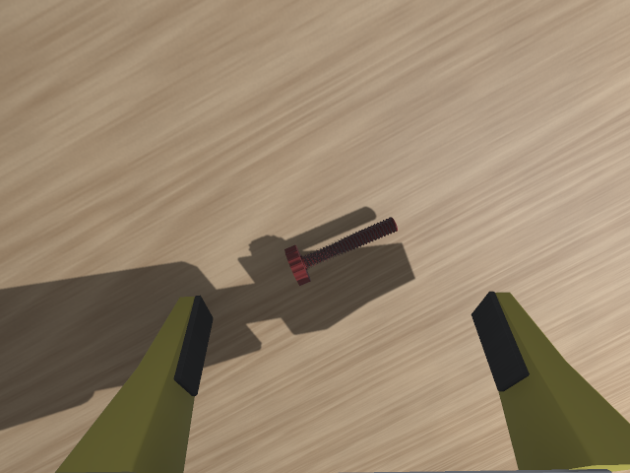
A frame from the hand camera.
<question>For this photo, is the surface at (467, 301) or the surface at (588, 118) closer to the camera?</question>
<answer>surface at (588, 118)</answer>
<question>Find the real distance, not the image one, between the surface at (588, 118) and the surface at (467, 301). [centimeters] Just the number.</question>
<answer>8.6</answer>
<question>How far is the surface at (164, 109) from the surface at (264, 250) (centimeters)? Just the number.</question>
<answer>5.5</answer>
